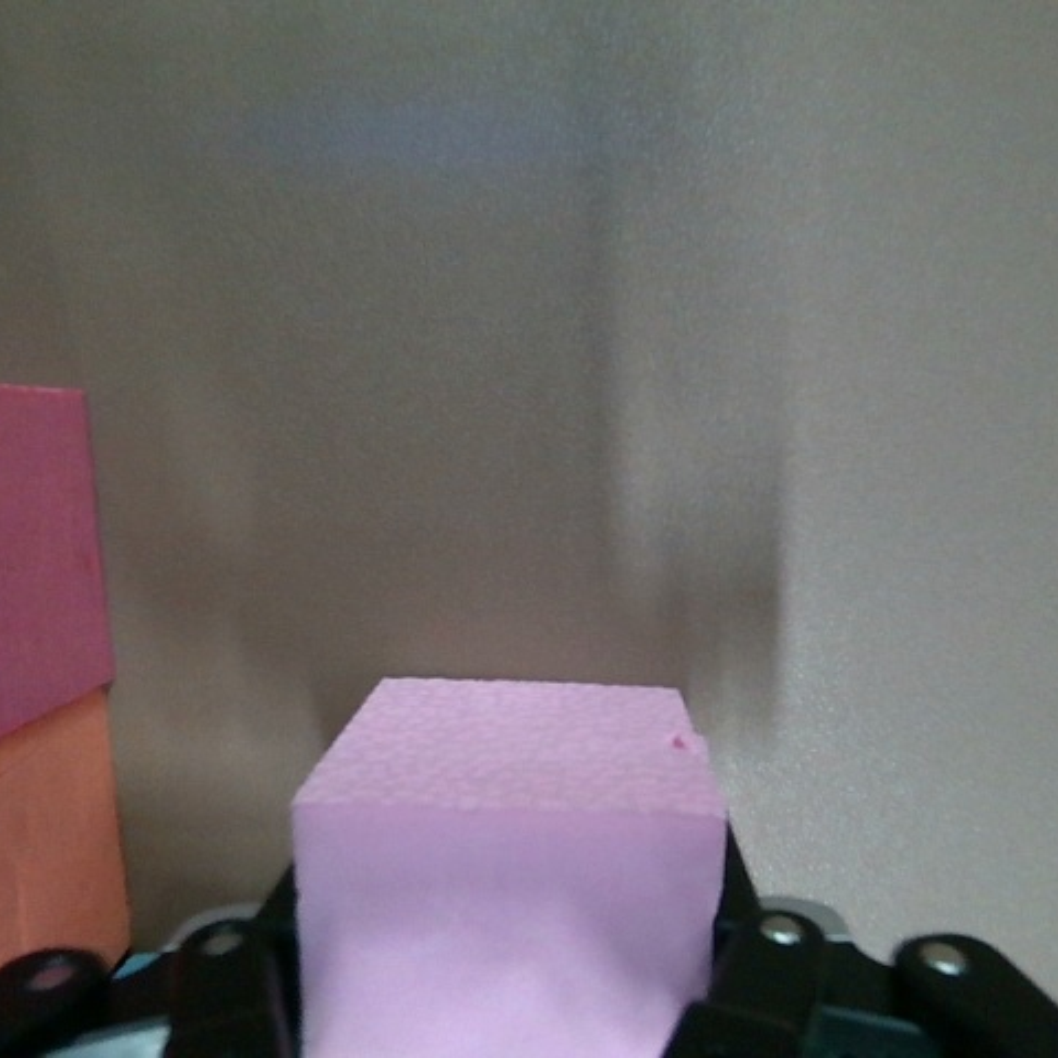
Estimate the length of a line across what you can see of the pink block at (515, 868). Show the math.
Actual size ~ 5.8 cm
Edges: (298, 868), (721, 868)
Size in the image = 721 - 298 = 423 px
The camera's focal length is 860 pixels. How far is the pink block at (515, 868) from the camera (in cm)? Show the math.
Distance from the camera = focal length * actual size / size in the image = 860 * 5.8 / 423 = 11.8 cm
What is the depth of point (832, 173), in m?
0.164
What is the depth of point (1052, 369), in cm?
16.7
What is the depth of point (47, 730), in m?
0.156
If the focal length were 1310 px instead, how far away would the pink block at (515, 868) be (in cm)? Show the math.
Distance from the camera = focal length * actual size / size in the image = 1310 * 5.8 / 423 = 18.0 cm
